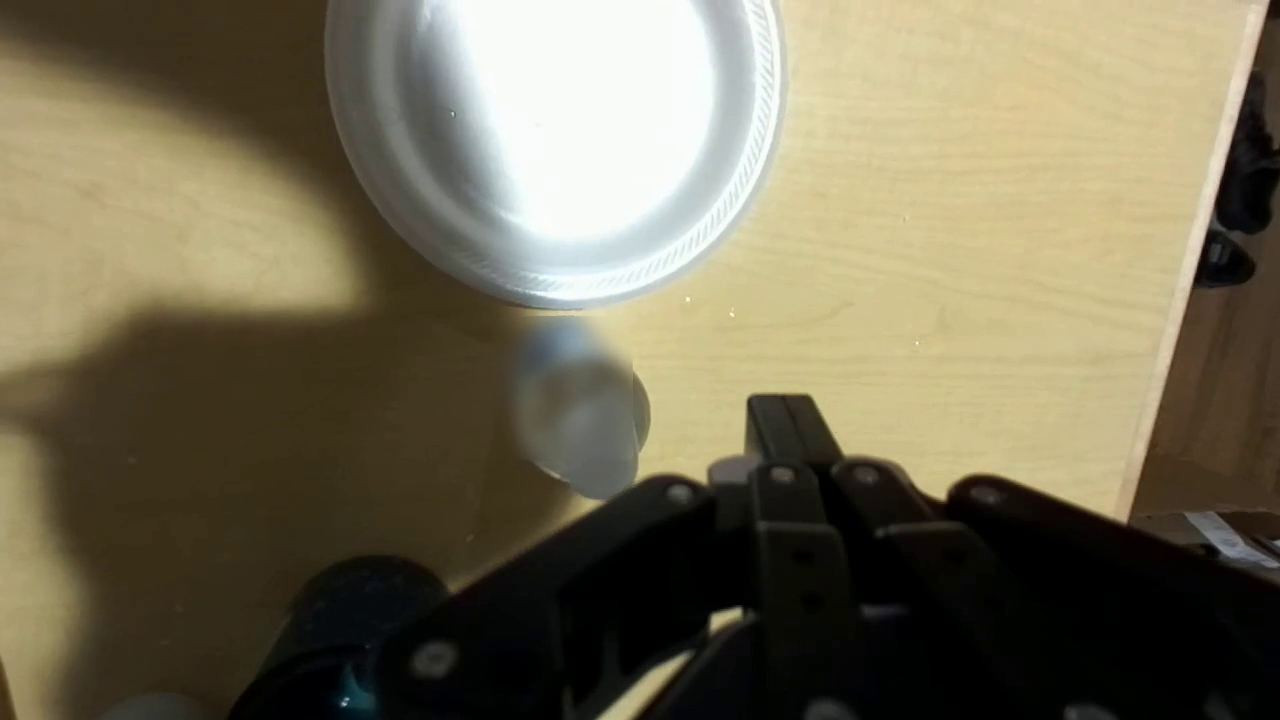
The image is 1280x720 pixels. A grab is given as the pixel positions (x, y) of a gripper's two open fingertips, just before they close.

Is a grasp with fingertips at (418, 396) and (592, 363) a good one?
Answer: No

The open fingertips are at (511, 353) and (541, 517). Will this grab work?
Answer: No

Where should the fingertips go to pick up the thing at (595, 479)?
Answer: [[590, 342], [608, 505]]

